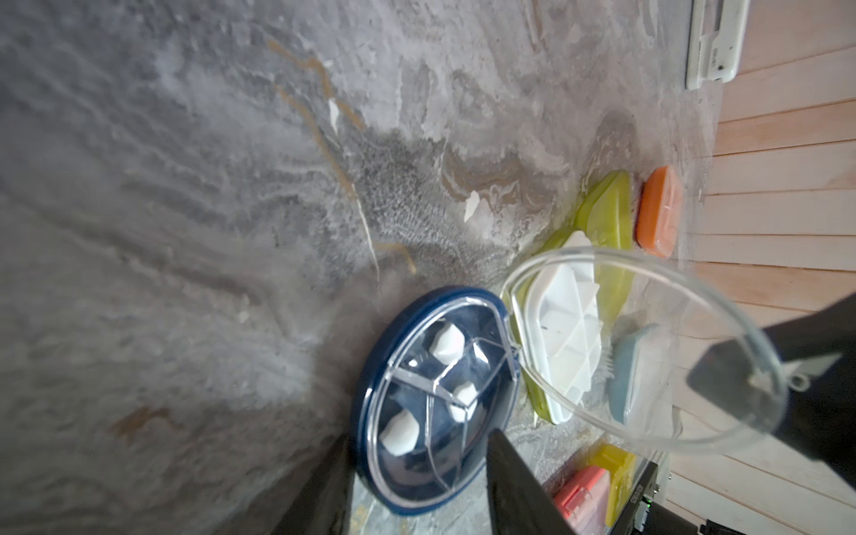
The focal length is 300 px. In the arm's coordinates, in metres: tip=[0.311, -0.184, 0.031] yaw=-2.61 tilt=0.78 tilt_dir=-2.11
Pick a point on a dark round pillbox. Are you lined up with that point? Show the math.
Dark round pillbox: pixel (430, 407)
Going straight down, the gripper lands at: (410, 434)
Offset right in the picture ≈ 0.010 m
Offset up in the picture ≈ 0.005 m
Picture right, in the arm's axes = (cos(yaw), sin(yaw)) = (cos(-2.61), sin(-2.61)) = (-0.862, -0.507)
Picture up, in the arm's axes = (-sin(yaw), cos(yaw)) = (0.507, -0.862)
Move = offset right × picture right + offset up × picture up = 0.010 × (-0.862, -0.507) + 0.005 × (0.507, -0.862) = (-0.006, -0.009) m
Target = tip + move = (0.311, -0.184) + (-0.006, -0.009) = (0.305, -0.193) m
Distance to move = √((-0.006)² + (-0.009)²) = 0.011 m
Lined up (within 0.02 m)? 0.011 < 0.02, so yes
